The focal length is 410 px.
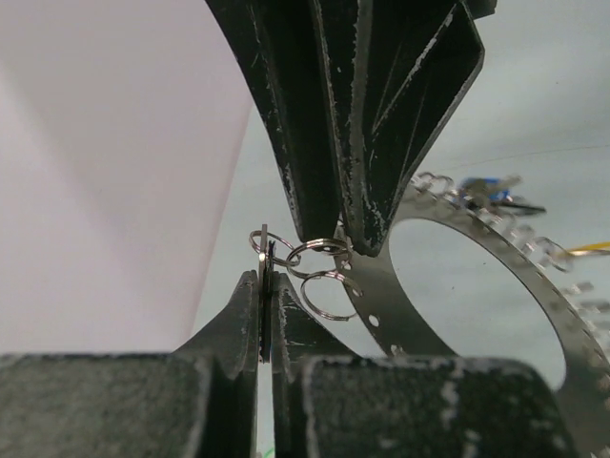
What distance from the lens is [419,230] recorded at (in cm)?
45.2

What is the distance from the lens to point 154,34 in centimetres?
71.2

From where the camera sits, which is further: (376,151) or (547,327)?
(547,327)

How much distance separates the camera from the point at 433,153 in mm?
473

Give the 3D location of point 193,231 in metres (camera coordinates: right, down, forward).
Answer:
(-0.210, 0.005, 0.752)

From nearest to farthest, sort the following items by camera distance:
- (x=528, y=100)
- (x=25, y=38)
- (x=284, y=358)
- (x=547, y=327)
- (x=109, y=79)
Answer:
(x=284, y=358) < (x=547, y=327) < (x=528, y=100) < (x=25, y=38) < (x=109, y=79)

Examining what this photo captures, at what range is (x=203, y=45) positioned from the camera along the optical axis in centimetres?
77.5

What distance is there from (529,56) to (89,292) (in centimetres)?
66.6

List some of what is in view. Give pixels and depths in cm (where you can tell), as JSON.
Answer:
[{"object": "ring", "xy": [380, 310]}, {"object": "yellow-tagged key", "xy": [604, 246], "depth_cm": 32.8}]

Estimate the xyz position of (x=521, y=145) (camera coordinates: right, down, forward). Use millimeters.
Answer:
(203, -78, 401)

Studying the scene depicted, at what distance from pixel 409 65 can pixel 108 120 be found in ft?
2.144

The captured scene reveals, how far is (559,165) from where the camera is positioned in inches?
14.61

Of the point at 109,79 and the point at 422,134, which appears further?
the point at 109,79

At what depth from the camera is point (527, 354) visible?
0.342 m

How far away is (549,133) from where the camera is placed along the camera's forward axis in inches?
15.20

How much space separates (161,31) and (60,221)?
38.2 centimetres

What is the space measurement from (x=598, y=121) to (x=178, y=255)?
24.37 inches

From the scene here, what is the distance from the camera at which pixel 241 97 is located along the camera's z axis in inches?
32.57
